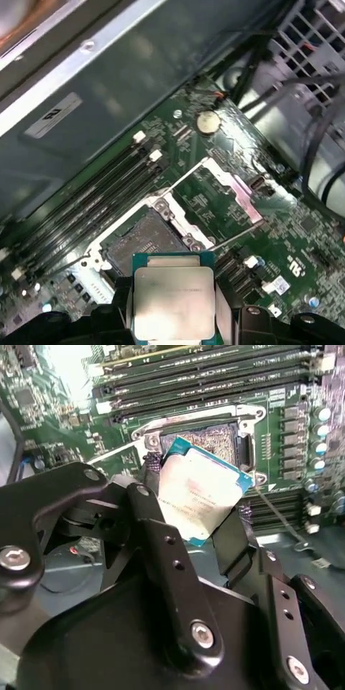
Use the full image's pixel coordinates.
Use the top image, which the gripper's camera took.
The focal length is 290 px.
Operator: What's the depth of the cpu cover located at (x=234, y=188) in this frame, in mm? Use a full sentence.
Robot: Along the camera's viewing axis, the cpu cover located at (x=234, y=188) is 250mm out.
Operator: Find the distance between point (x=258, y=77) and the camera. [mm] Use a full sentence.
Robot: In this image, the depth of point (x=258, y=77) is roughly 277mm.
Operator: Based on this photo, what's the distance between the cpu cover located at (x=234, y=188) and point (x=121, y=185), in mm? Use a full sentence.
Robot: distance from the cpu cover located at (x=234, y=188) to point (x=121, y=185) is roughly 97mm
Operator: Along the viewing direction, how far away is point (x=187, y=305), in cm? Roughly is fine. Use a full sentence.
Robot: The camera is separated from point (x=187, y=305) by 15cm.
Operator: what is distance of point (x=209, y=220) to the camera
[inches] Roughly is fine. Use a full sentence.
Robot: The estimated depth of point (x=209, y=220) from the camera is 10in.
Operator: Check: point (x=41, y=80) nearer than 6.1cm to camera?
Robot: No
